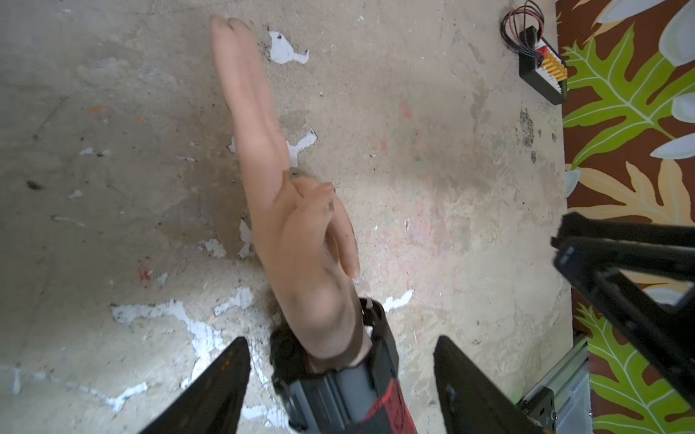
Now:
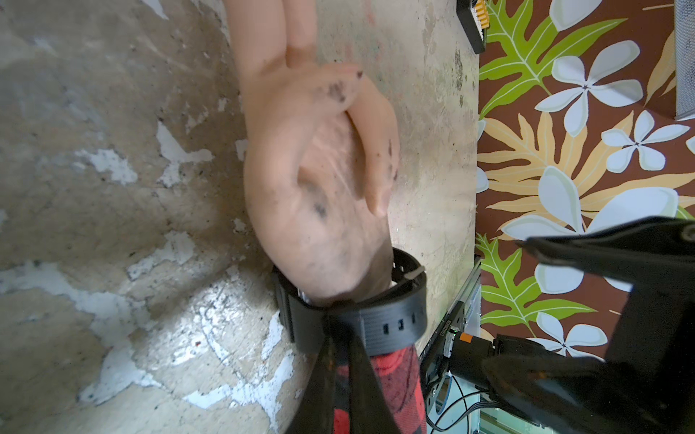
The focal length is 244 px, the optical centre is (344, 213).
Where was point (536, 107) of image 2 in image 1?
[653, 154]
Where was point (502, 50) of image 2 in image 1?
[596, 94]
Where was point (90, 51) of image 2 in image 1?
[211, 188]
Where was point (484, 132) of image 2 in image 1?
[580, 183]
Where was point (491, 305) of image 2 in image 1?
[609, 405]
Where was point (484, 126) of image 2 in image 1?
[579, 177]
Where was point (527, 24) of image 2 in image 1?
[628, 64]
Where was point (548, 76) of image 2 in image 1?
[666, 118]
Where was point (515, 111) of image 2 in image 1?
[621, 160]
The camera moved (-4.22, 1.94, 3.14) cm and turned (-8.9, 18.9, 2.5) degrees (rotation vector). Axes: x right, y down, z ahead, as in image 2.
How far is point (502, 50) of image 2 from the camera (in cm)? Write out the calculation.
Match in image 1: (596, 94)
Lens distortion: small, but non-square pixels can throw off triangulation
Depth by eye ≈ 54.2 cm
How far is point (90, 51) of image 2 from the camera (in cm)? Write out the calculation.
Match in image 1: (211, 188)
Lens distortion: small, but non-square pixels can throw off triangulation
Depth by eye ≈ 7.9 cm
